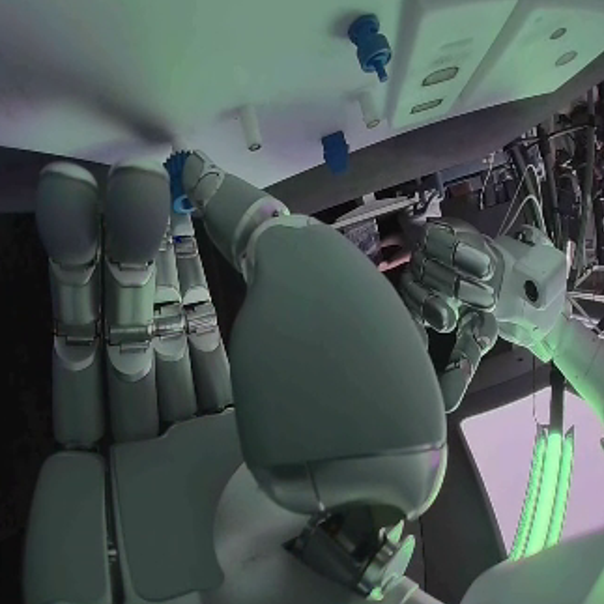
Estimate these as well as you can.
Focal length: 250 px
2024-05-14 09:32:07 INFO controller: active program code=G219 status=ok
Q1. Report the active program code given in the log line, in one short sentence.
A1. The active program code is G219.

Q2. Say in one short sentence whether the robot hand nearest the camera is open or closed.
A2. The nearest hand is partly closed, with its thumb brought in towards its fingers.

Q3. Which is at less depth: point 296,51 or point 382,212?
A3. Point 296,51

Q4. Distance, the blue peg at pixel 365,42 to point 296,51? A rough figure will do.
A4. Approximately 3 centimetres

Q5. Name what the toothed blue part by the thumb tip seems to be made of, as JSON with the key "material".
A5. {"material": "plastic"}

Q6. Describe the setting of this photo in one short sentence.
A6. It looks like a cluttered lab or workshop, with a pale board that has pegs on it and equipment and cables behind.

